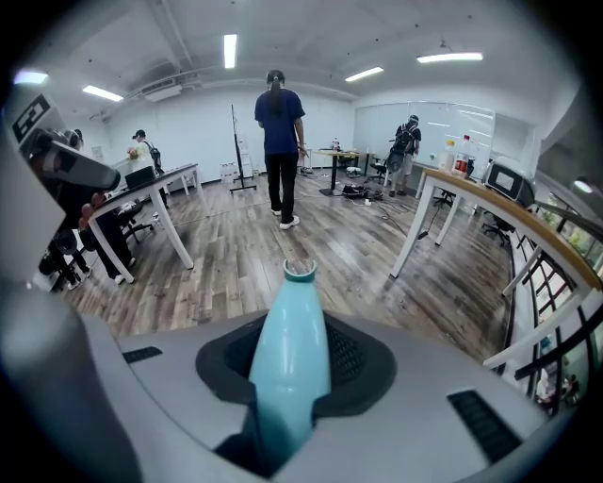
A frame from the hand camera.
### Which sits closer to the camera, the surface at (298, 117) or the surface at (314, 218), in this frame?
The surface at (298, 117)

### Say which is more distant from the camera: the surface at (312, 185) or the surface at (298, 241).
The surface at (312, 185)

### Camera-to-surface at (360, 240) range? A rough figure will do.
Around 1.3 m

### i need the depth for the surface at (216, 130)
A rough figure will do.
Around 3.2 m

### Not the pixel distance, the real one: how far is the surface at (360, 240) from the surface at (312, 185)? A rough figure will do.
Around 2.1 m

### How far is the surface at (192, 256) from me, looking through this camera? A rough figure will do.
Around 1.2 m

